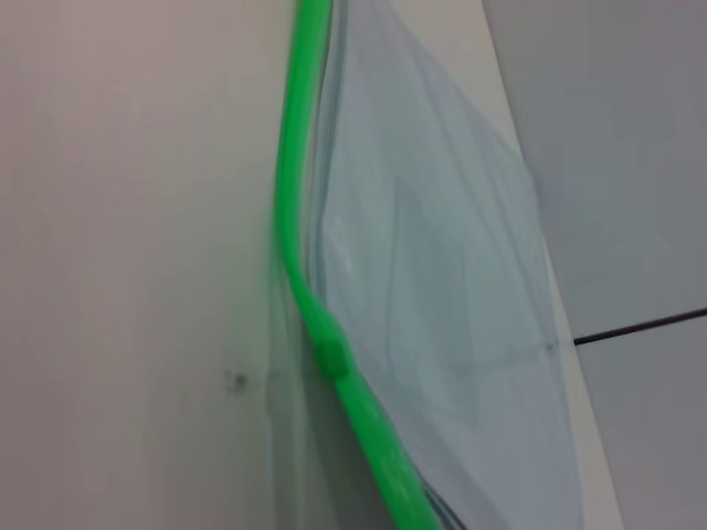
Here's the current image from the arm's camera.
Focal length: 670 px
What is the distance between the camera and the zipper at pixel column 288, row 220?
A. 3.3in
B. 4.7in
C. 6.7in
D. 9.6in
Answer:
D
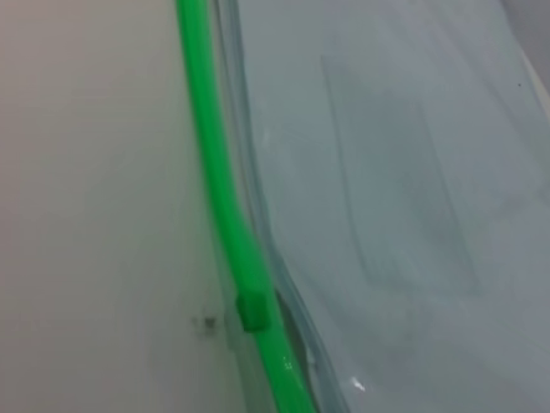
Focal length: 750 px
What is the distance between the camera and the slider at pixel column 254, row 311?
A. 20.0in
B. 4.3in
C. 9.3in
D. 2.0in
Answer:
C
